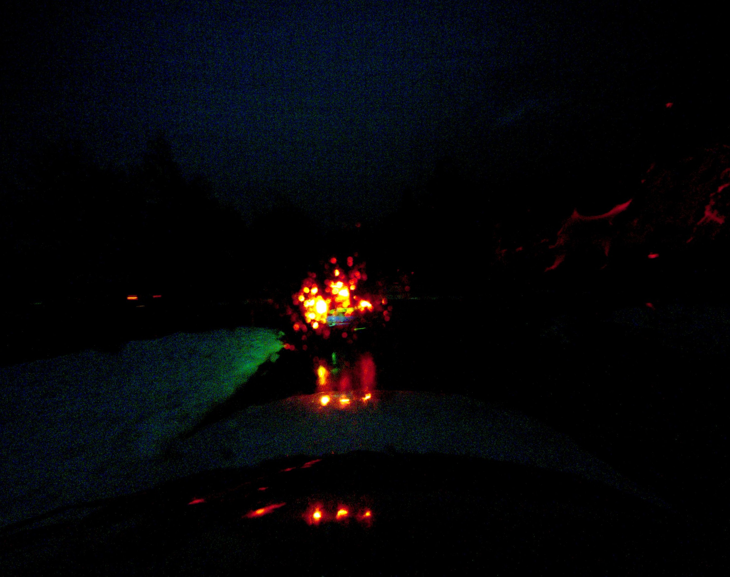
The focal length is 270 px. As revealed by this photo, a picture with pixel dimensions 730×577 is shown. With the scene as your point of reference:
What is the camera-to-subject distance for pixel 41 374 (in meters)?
4.20

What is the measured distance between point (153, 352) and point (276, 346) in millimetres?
2454

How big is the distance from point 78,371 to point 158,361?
1.05m

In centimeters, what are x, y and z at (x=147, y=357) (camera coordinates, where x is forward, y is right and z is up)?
(518, -422, -132)

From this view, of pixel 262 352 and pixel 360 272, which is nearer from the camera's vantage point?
pixel 262 352

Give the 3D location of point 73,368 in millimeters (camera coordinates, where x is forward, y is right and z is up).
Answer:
(4579, -4972, -1341)

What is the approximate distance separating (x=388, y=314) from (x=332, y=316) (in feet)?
20.4

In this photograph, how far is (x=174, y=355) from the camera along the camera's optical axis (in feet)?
17.5

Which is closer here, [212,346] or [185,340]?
[212,346]

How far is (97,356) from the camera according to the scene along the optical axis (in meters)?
5.26

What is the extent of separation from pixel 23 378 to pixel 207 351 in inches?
94.9

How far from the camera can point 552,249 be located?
37.9m

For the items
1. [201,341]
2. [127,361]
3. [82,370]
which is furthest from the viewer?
[201,341]

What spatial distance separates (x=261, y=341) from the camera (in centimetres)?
685

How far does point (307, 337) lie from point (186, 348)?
9.93 ft

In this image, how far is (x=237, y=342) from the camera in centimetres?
684

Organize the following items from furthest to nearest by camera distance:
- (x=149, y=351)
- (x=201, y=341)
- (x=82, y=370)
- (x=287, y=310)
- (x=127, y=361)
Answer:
1. (x=287, y=310)
2. (x=201, y=341)
3. (x=149, y=351)
4. (x=127, y=361)
5. (x=82, y=370)

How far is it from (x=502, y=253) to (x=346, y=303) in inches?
1531

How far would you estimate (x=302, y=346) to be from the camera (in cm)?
711

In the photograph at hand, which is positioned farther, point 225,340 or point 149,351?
point 225,340

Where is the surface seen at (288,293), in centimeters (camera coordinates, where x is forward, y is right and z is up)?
(4558, -1363, -105)

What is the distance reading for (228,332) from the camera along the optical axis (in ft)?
27.8

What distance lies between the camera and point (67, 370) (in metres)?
4.44
